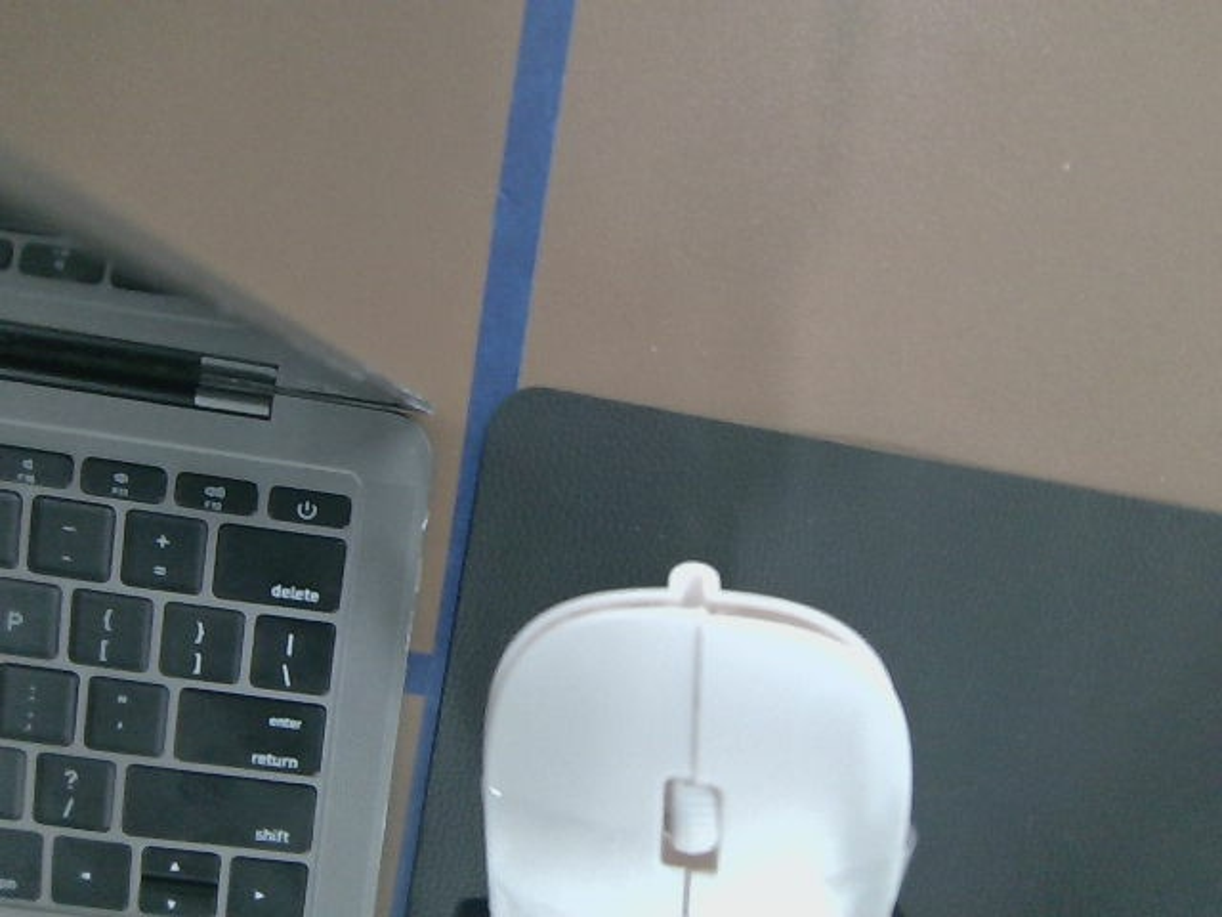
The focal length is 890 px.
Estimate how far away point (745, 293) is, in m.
0.185
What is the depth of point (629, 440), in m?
0.190
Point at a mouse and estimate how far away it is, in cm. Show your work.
Pixel: (697, 744)
Endpoints: (484, 739), (909, 739)
Apparent span = 909 - 484 = 425 px
Actual span ≈ 7.4 cm
Distance from the camera = focal length × actual span / apparent span = 890 × 7.4 / 425 = 15.5 cm
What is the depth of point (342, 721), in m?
0.193
